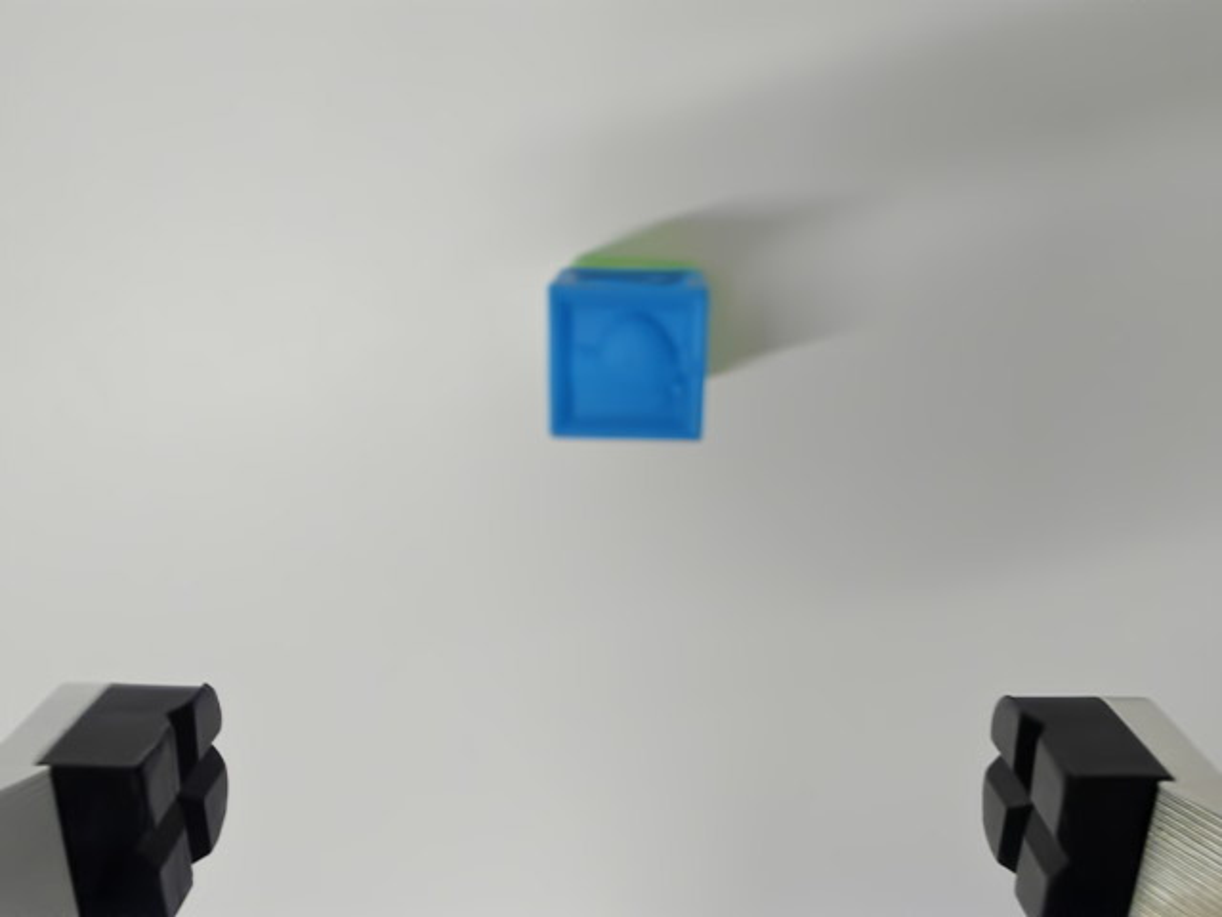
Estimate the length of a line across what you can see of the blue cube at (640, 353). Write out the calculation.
Actual span ≈ 5.3 cm
Endpoints: (550, 353), (705, 353)
Apparent span = 705 − 550 = 155 px
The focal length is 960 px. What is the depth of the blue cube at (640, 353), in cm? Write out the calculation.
Depth = focal length × actual span / apparent span = 960 × 5.3 / 155 = 32.8 cm
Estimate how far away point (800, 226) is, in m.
0.413
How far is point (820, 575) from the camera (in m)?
0.460
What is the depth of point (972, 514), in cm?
44.9
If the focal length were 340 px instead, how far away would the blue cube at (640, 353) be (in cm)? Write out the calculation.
Depth = focal length × actual span / apparent span = 340 × 5.3 / 155 = 11.6 cm
